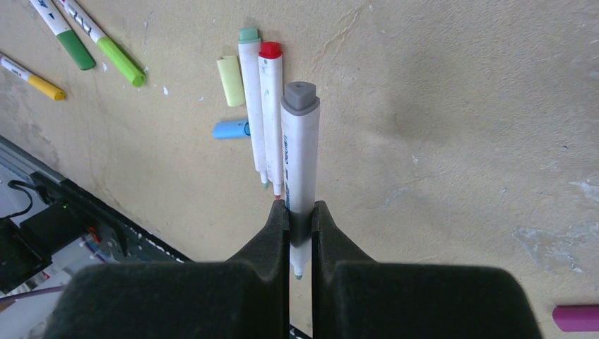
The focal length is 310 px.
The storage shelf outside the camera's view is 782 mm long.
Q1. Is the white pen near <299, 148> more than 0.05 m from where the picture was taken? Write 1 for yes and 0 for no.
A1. 1

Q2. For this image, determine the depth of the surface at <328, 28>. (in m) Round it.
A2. In this image, the depth of the surface at <328, 28> is roughly 0.15 m.

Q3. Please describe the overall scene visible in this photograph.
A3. A black two-fingered gripper holds a white marker with a grey end above a worn, beige work surface. Other markers and coloured caps lie on the surface, some near the centre and some towards the upper left. Dark equipment is visible beyond the edge of the surface at the lower left.

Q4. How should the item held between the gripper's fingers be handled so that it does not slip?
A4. Grip it firmly but gently.

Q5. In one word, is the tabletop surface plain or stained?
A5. Stained

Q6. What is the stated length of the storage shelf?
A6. 782 mm

